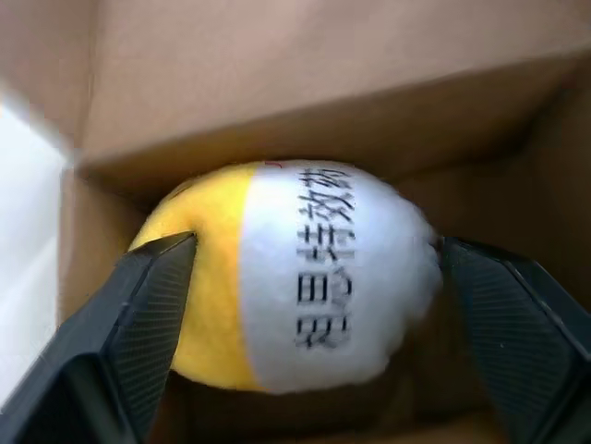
**Question:** what is distance of the spot at pixel <334, 229> to the camera
Measure in millimeters.
**Answer:** 89

**Question:** Check whether the distance from the camera to the spot at pixel <453, 73> is below 210 mm. Return a boolean.
**Answer:** True

**Question:** Work out how far the spot at pixel <434, 276> is from the camera's viewpoint. Measure in millimeters.
**Answer:** 101

**Question:** Is it the spot at pixel <136, 388> or the spot at pixel <173, 141> that's closer to the camera?
**Answer:** spot at pixel <136, 388>

**Question:** Work out how far the spot at pixel <225, 113> is from the camera's viewpoint. Measure in millimeters.
**Answer:** 96

